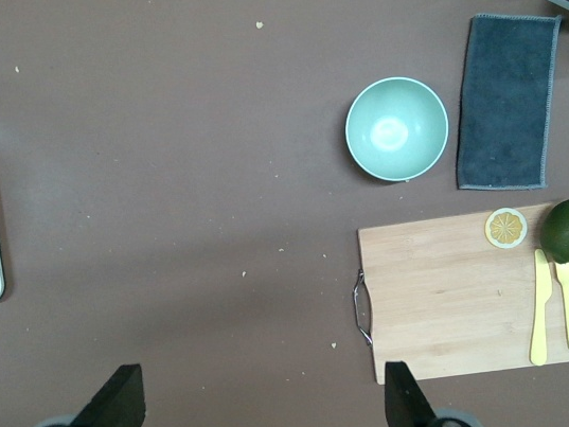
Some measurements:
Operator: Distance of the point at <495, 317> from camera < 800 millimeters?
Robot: yes
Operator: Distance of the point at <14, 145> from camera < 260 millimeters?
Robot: no
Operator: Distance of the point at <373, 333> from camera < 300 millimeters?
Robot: no
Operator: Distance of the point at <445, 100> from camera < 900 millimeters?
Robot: yes
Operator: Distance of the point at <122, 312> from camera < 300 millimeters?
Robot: no
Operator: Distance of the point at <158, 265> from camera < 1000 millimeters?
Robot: yes
